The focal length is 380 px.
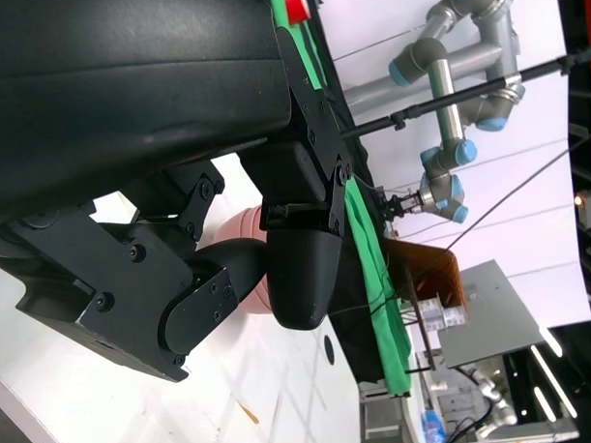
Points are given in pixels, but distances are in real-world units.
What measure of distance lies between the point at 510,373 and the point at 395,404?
3811 millimetres

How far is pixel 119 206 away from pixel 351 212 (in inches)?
28.35

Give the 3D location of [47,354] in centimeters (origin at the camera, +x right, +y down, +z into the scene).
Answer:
(-13.7, 7.4, 21.1)

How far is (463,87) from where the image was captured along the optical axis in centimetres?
171.0

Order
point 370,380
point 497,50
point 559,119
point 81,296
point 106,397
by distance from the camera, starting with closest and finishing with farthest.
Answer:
point 81,296, point 106,397, point 370,380, point 497,50, point 559,119

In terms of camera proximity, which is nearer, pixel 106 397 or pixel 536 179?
pixel 106 397

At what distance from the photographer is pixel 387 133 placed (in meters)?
1.99

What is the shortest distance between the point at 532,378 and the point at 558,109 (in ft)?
11.11

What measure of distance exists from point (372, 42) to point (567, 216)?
142.7 cm

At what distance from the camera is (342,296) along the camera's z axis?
1021 mm

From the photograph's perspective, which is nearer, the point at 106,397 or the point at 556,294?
the point at 106,397

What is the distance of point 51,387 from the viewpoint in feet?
0.68

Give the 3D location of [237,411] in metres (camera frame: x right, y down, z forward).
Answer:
(-0.058, 0.190, 0.379)

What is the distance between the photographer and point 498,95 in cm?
160.7

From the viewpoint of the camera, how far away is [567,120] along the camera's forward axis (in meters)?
1.94

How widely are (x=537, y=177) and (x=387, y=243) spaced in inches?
47.11

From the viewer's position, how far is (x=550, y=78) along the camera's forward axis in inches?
72.54

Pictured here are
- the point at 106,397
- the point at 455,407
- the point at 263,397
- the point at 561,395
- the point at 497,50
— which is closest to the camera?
the point at 106,397

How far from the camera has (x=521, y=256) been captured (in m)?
2.22

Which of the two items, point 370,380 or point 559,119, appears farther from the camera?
point 559,119

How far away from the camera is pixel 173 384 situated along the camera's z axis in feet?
0.99

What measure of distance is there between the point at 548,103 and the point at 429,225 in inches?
33.04

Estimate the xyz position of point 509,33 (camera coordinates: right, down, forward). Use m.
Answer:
(0.860, -0.758, 1.528)
